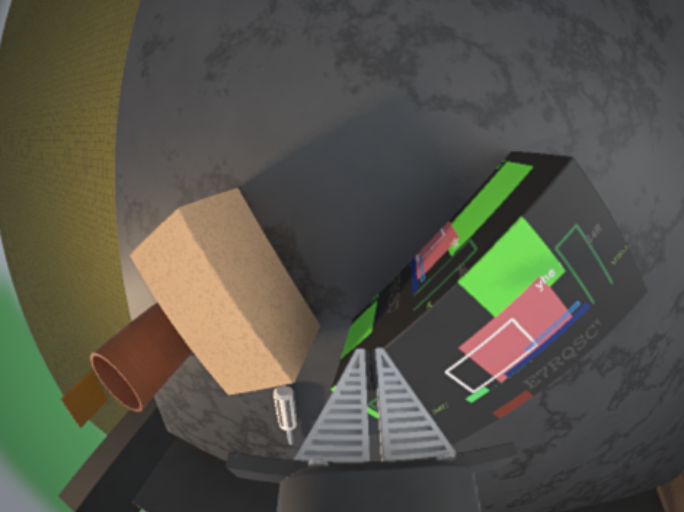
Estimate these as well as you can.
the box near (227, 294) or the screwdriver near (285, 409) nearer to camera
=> The box
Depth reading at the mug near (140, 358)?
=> 22.4 cm
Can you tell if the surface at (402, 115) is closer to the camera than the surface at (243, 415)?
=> Yes
